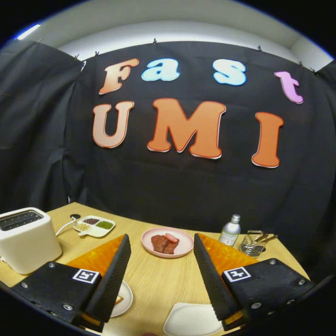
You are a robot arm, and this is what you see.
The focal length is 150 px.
From the camera's point of view, is the point at (183, 134) more than 140 centimetres away? Answer in JSON.
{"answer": false}
What's the camera depth reading for the wooden table at (153, 280) in cm? Answer in JSON.
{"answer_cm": 30.9}
What depth does the camera see the pink plate at (167, 242) at in cm? Answer in JSON.
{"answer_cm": 48.6}
Say whether the small bottle at (230, 231) is located less than 20 centimetres from the camera that shot this. Answer in JSON.
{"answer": false}
Which of the point at (100, 107) and the point at (211, 77) is at the front, depth-wise? Answer in JSON.
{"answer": "point at (211, 77)"}
Which one is more in the foreground, the point at (169, 139) or the point at (112, 266)? Answer in JSON.
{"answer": "point at (112, 266)"}
